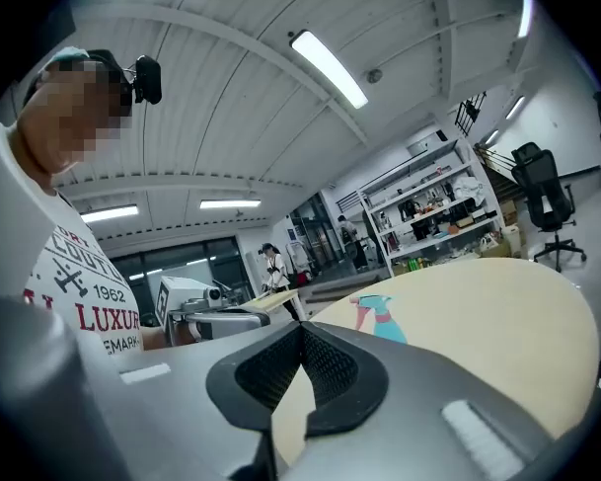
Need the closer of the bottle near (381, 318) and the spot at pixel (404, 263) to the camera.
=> Pretty sure it's the bottle near (381, 318).
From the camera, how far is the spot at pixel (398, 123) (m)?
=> Estimated at 2.185 m.
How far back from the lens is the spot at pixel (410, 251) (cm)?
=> 204.5 cm from the camera.
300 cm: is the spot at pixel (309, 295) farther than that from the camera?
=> Yes.
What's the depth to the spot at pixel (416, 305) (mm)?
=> About 448 mm from the camera.
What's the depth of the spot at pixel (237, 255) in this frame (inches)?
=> Around 169.1 in.
